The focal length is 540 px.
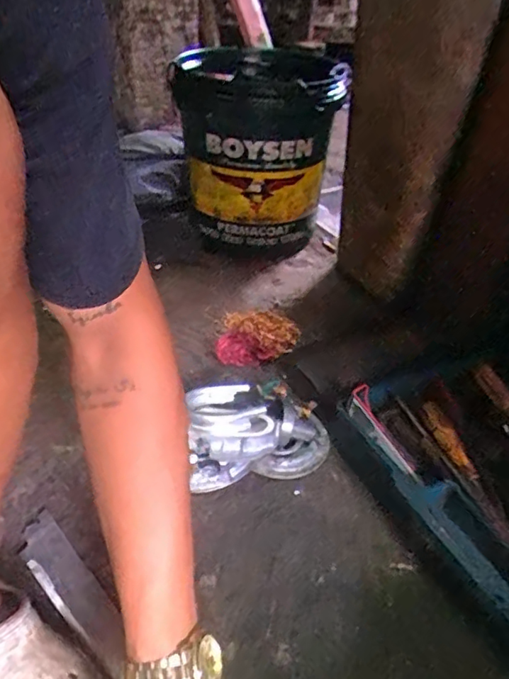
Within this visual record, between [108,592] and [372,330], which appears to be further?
[372,330]

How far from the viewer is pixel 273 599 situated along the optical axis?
52.1cm

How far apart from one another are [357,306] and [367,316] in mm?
26

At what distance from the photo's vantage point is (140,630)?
0.371m

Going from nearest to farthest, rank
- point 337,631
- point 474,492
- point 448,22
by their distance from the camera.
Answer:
point 337,631 → point 474,492 → point 448,22

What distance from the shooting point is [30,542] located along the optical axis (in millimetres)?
549

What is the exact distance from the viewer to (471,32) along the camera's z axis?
2.149 ft

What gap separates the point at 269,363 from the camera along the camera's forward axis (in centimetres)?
77.4

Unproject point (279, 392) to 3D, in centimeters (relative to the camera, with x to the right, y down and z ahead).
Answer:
(3.2, 6.8, 69.3)

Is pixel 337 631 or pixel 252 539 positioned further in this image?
pixel 252 539

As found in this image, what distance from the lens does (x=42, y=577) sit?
52.1 centimetres

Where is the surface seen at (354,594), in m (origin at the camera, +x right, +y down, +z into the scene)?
(0.099, 0.251, 0.530)

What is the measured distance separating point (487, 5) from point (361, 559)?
0.659 m

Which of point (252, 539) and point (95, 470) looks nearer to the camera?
point (95, 470)

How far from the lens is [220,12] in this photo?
1652 millimetres

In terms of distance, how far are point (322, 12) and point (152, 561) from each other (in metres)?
1.831

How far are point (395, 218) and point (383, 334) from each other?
0.201 meters

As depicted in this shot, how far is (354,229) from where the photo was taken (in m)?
0.931

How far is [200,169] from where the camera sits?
0.972 m

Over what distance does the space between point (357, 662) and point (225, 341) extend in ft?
1.460

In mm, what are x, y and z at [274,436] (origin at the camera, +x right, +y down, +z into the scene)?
(23, 112, 619)

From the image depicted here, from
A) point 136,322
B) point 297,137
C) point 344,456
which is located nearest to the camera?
point 136,322

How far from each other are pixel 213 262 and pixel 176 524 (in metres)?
0.706
